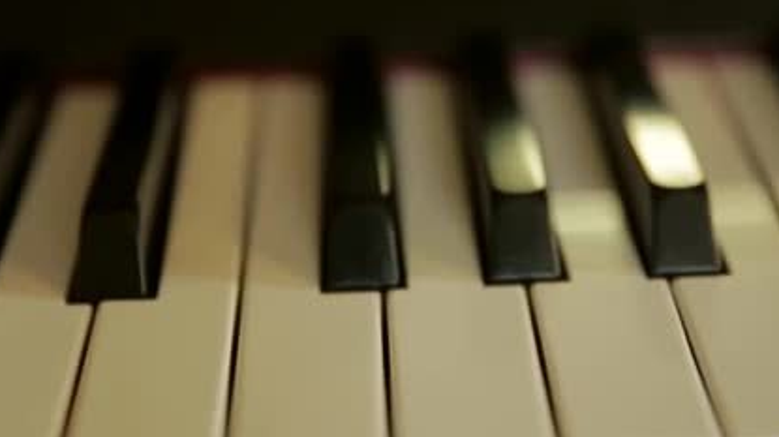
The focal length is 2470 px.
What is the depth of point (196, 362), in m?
0.43
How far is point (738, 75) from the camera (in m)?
0.52
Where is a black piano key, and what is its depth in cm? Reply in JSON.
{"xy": [359, 179], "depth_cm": 46.7}
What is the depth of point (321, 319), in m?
0.44
